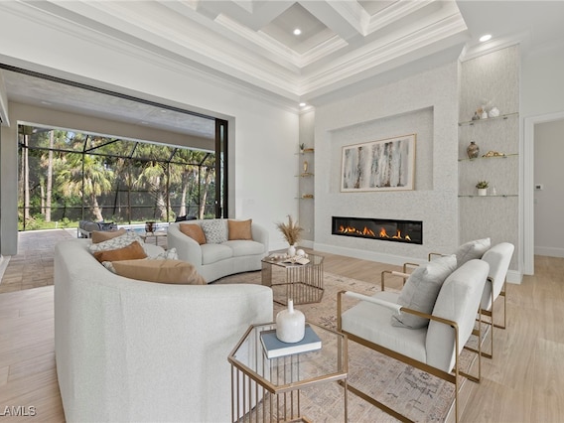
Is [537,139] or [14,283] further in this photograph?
[537,139]

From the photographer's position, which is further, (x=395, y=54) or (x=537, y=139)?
(x=537, y=139)

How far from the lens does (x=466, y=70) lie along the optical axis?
431 centimetres

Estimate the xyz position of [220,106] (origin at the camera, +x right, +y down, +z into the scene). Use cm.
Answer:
(-117, -201, 535)

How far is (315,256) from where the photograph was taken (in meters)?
3.51

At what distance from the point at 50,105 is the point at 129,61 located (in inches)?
140

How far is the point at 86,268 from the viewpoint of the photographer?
1.37m

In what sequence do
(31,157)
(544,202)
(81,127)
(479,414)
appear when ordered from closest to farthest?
(479,414) < (544,202) < (81,127) < (31,157)

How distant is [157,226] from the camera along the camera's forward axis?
904cm

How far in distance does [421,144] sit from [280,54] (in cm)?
302

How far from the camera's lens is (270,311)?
1474 mm

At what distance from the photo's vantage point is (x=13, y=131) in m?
5.75

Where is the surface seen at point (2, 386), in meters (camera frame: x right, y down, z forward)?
(-1.77, 1.11, 1.78)

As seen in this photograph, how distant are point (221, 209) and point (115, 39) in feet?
10.7

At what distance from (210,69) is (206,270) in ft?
11.0

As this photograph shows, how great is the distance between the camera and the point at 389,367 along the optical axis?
194cm

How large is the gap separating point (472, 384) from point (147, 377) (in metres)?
1.91

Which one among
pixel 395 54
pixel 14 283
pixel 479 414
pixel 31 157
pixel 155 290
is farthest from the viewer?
pixel 31 157

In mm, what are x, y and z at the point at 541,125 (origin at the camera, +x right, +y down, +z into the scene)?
(5120, -1691, 5420)

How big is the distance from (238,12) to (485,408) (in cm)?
462

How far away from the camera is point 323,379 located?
1.03 m

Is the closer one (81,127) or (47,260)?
(47,260)

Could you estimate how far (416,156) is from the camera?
4.88 m
